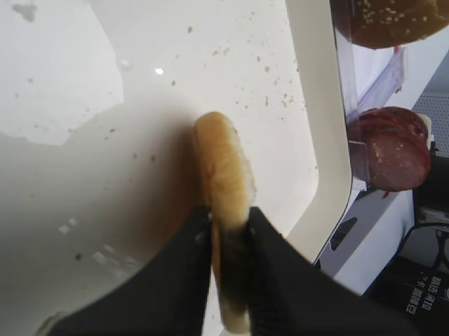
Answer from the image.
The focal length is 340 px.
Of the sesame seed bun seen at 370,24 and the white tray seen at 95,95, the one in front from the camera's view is the white tray.
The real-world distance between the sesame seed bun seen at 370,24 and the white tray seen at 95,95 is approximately 168 mm.
